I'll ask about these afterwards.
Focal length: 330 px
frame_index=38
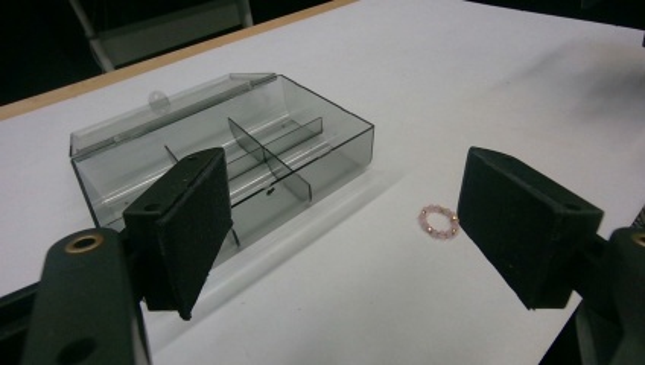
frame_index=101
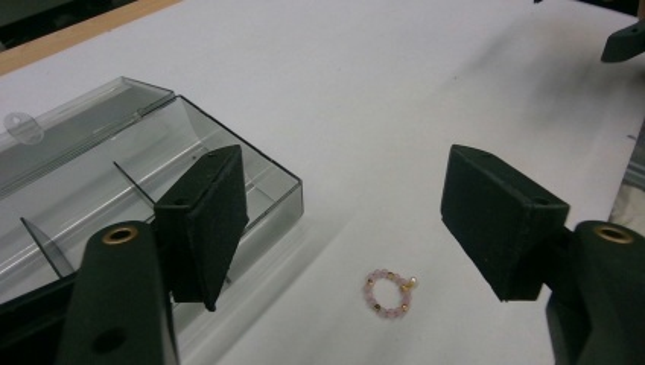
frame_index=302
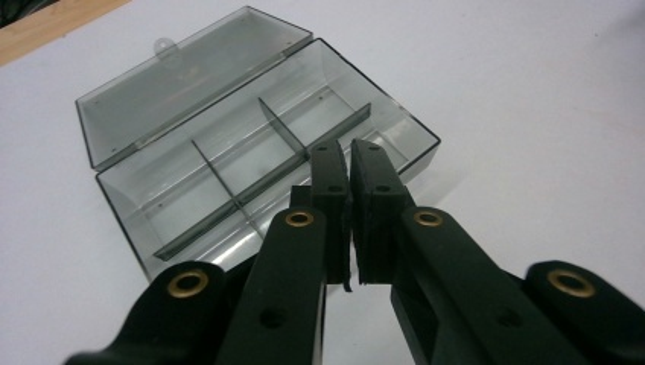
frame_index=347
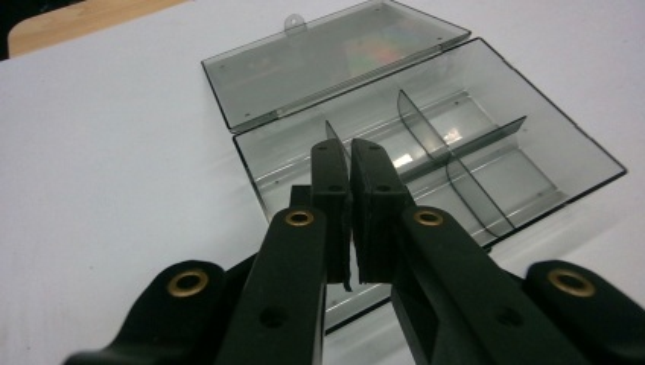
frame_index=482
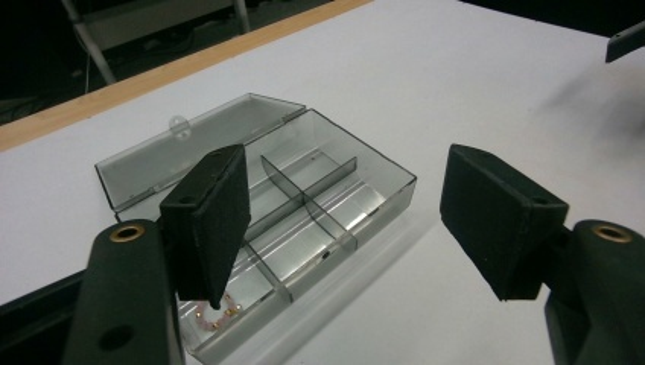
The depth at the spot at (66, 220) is 11.2 in.
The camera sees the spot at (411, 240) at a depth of 10.2 in.
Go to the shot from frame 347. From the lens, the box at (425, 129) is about 8.9 in away.
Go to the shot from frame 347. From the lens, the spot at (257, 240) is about 8.3 in away.
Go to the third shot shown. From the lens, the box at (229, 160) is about 10.1 in away.
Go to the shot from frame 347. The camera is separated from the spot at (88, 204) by 9.1 in.
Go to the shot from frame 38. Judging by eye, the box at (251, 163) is 10.9 in from the camera.
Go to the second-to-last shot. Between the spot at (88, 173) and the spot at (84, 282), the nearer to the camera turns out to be the spot at (84, 282).
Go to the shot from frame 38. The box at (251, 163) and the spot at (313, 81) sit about 6.5 in from each other.
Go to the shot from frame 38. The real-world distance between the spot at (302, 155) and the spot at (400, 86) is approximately 6.5 in.
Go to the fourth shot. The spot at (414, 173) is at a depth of 8.7 in.
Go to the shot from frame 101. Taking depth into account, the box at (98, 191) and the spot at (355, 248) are 7.2 in apart.
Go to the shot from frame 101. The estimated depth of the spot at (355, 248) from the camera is 8.3 in.
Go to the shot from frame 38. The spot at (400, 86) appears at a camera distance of 14.7 in.
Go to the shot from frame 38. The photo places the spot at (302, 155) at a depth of 11.1 in.
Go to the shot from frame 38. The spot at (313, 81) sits 15.6 in from the camera.
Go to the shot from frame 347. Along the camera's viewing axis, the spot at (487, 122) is 9.7 in out.
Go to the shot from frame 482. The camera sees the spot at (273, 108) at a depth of 15.2 in.
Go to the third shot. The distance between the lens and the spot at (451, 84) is 11.0 in.
